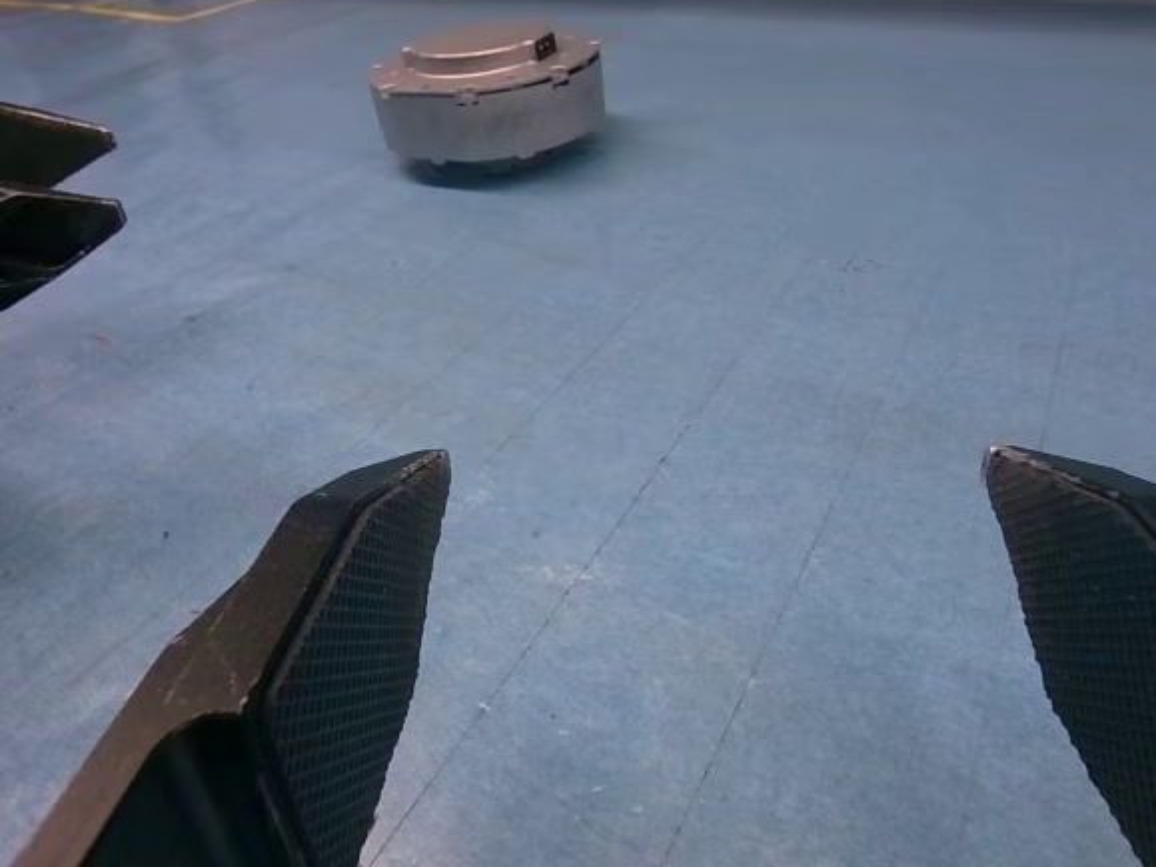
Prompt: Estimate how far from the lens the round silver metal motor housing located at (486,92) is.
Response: 312 millimeters

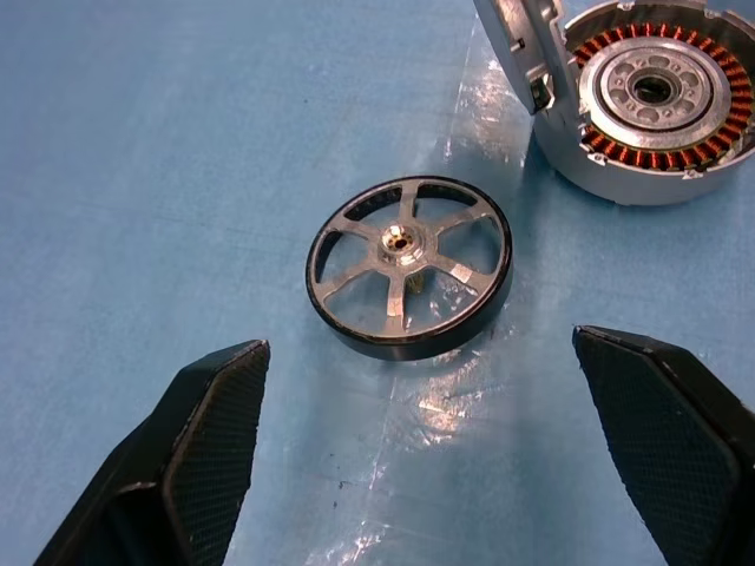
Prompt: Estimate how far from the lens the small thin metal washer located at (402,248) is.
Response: 179 millimeters

